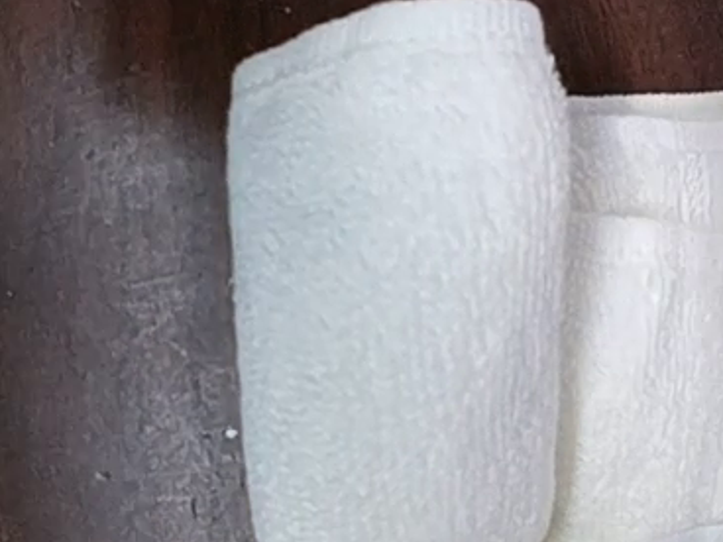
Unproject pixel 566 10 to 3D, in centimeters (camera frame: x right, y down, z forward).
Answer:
(3.9, -4.9, 11.6)

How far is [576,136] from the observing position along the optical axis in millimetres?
104

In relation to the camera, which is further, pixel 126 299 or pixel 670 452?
pixel 126 299

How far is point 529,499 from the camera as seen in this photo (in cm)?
8.2

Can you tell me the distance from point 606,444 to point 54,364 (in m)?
0.10

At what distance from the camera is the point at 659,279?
0.324 feet

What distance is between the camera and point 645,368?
0.10 m

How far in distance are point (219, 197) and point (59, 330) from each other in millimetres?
43

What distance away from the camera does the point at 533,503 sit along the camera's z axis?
3.25 inches

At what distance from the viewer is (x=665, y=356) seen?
9.8 cm

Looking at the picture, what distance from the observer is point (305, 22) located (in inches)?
4.79

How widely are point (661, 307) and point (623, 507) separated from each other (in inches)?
1.28

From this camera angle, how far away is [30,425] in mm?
125

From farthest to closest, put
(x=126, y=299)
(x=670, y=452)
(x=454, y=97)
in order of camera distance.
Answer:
1. (x=126, y=299)
2. (x=670, y=452)
3. (x=454, y=97)

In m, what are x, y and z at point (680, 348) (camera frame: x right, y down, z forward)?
(0.051, 0.012, 0.098)

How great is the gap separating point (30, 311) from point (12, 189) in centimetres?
2.6

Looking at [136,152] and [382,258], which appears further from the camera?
[136,152]

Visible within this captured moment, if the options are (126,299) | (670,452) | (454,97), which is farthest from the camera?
(126,299)

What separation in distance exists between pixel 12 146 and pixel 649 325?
0.423 feet

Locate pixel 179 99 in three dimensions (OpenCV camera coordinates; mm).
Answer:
(-35, -34, 124)

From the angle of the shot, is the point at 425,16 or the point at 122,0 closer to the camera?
the point at 425,16

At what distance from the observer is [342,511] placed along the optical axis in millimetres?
71
